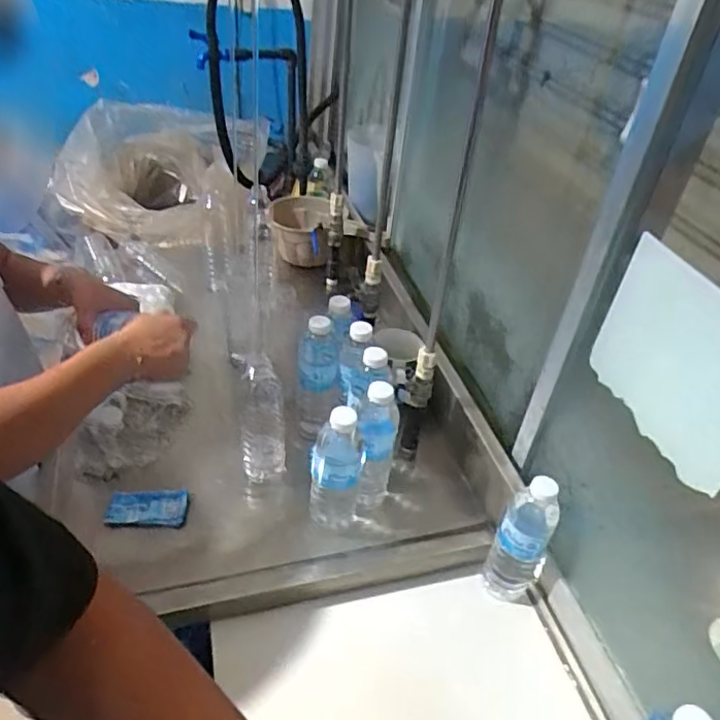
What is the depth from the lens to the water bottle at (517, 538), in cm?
75.6
